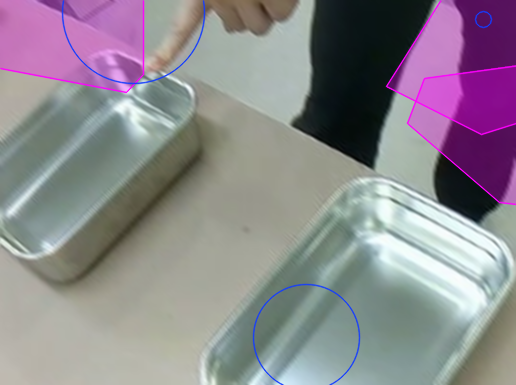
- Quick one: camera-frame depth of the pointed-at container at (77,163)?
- About 570mm
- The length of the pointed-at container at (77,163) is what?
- About 191mm
